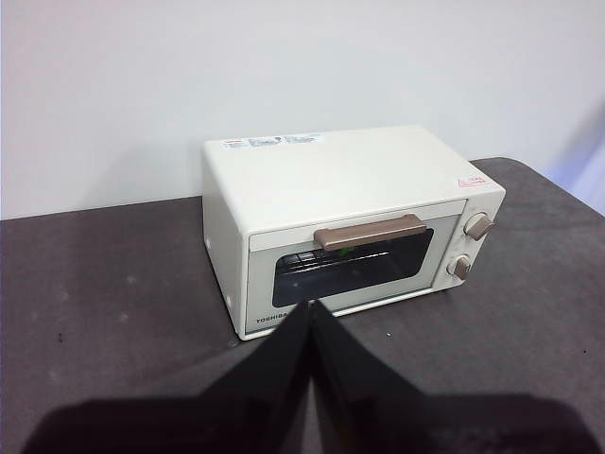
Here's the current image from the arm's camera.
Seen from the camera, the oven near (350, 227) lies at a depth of 49 cm.
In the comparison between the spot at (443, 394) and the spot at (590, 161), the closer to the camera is the spot at (443, 394).
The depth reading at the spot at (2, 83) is 61 cm.
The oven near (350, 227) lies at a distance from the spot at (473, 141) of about 72 cm.
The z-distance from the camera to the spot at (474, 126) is 104 cm.
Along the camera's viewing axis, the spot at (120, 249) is 70 cm out.
